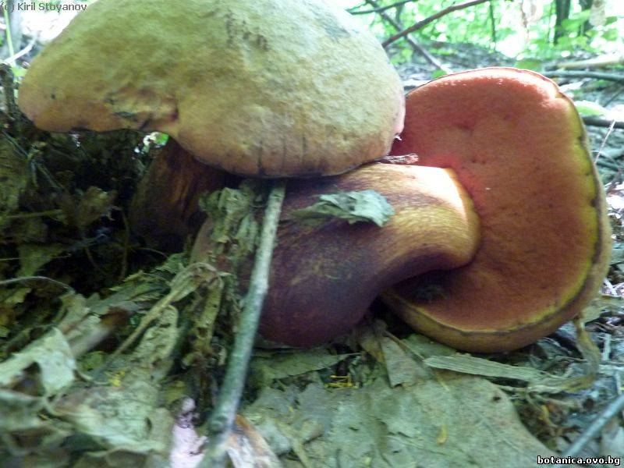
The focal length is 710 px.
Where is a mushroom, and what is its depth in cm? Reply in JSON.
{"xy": [441, 229], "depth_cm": 25.4}
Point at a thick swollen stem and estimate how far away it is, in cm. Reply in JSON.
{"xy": [361, 250], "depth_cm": 24.3}
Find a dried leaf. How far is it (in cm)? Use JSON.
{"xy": [349, 207], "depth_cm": 23.7}
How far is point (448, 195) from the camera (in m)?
0.264
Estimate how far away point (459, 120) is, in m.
0.280
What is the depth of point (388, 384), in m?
0.246
